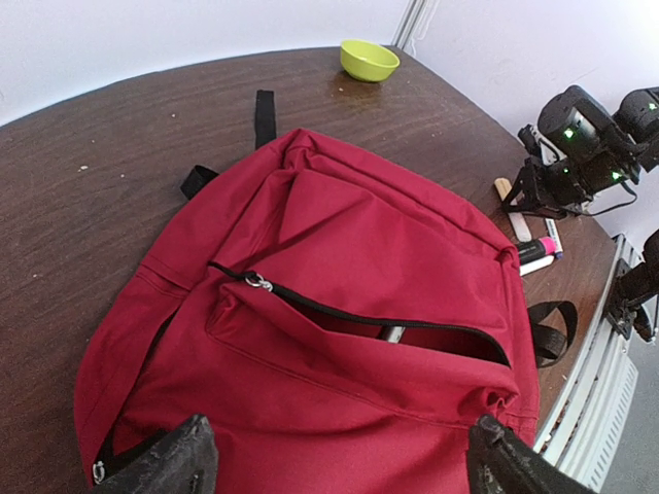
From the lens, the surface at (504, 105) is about 69.4 cm away.
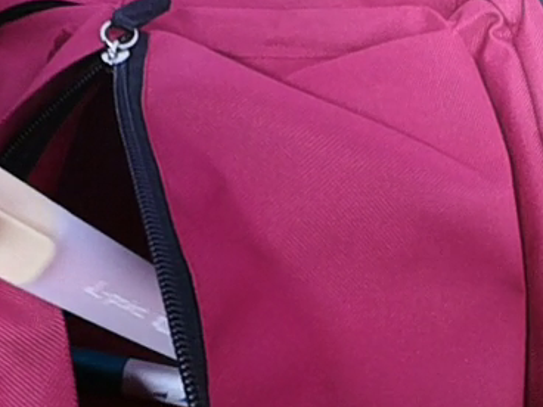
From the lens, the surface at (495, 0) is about 19.0 cm away.
